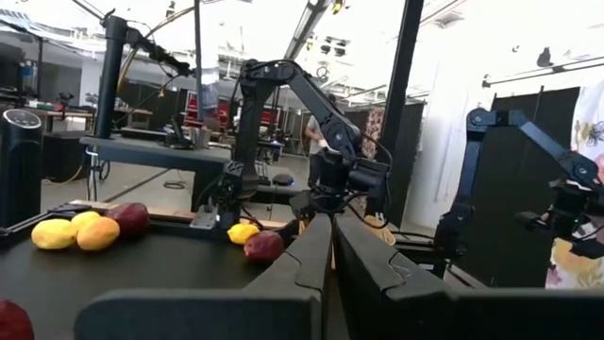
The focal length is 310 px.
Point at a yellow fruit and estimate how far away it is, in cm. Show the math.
Position in the image: (53, 232)
Edge pixels: (54, 219), (54, 249)
Size in the image = 249 - 219 = 30 px
Real size ≈ 5.5 cm
Depth = focal length × real size / size in the image = 310 × 5.5 / 30 = 56.8 cm
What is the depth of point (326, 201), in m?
0.625
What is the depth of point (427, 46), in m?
4.341
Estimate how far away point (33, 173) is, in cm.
131.2
